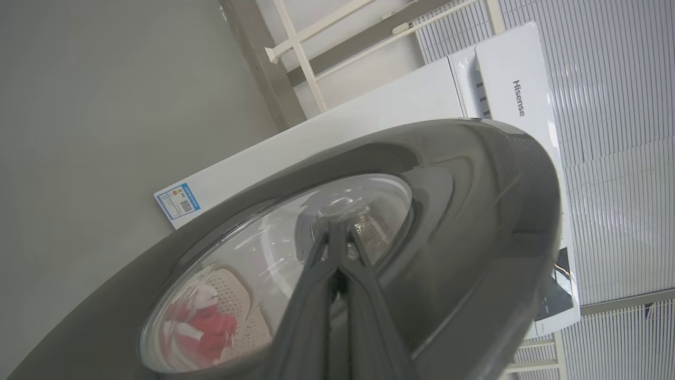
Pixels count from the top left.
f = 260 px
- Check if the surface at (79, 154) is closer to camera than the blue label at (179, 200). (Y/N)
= Y
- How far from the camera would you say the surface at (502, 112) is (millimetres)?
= 370
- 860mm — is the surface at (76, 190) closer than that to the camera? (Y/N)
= Y
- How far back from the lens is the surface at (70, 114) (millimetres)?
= 467
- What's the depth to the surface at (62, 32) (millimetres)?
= 464
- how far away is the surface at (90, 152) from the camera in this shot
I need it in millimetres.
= 493
